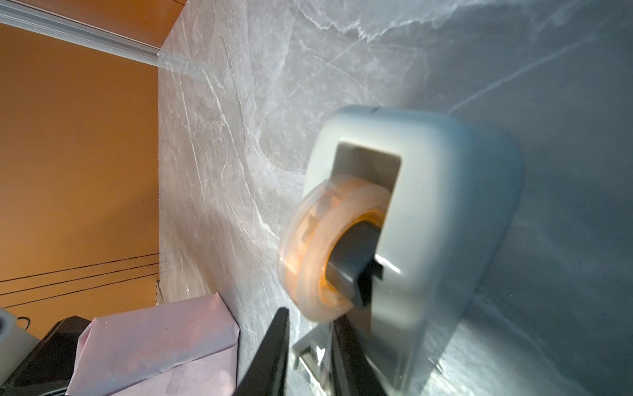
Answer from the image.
### delta depth the point at <74, 266> vs the point at <352, 243>, in cm?
60

### What's the camera depth reading for the point at <78, 27>, in cm?
57

### Of the point at <58, 250> and the point at <167, 369>, is the latter farther from the camera? (yes/no)
no

### the depth at the point at <281, 121>, in cm?
18

### what's the real distance the point at <167, 369> to the point at <74, 266>
I need it in cm.
74

### Tell me the distance between the point at <352, 243> and the point at <68, 174>. I need it in cm.
89

### How far is the point at <68, 174> from me, looking through this camera, in cm?
62

### Taking depth into account, what's the distance between the point at <58, 250> and the point at <78, 27>, in cm?
57

